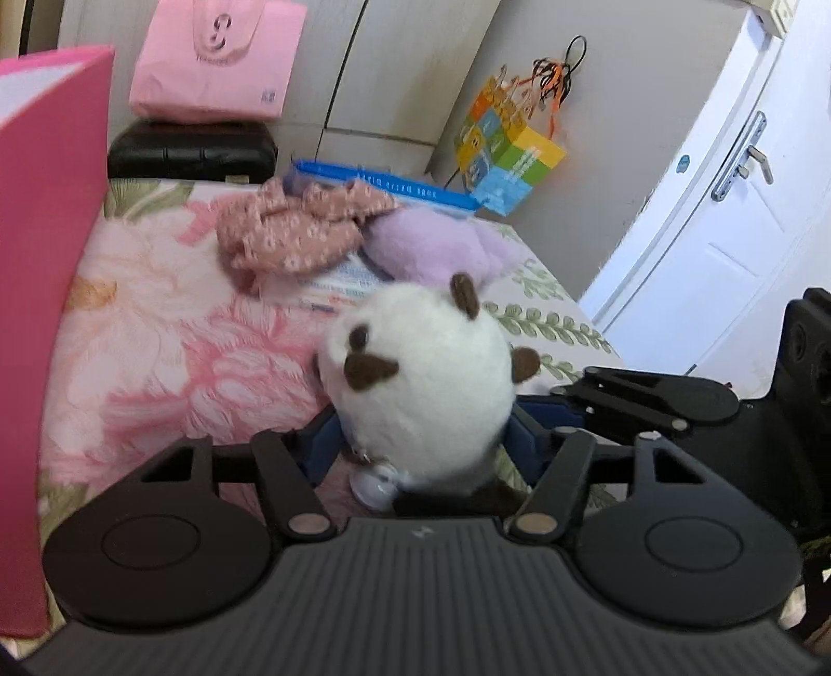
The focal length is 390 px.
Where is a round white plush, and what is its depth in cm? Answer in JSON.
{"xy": [421, 395], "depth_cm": 12.0}
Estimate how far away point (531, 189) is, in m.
0.713
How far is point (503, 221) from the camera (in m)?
0.834
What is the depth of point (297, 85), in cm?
74.1
